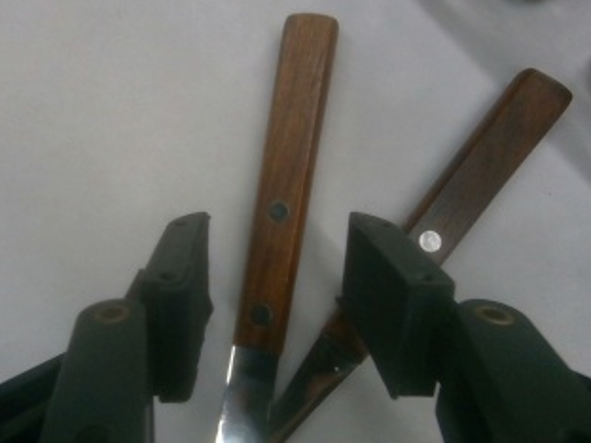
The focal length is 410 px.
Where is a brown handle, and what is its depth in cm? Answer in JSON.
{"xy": [311, 31], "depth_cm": 12.1}
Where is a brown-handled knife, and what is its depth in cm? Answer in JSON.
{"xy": [529, 106], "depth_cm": 11.5}
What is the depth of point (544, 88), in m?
0.116
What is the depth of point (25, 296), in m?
0.121
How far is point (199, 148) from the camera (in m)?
0.127
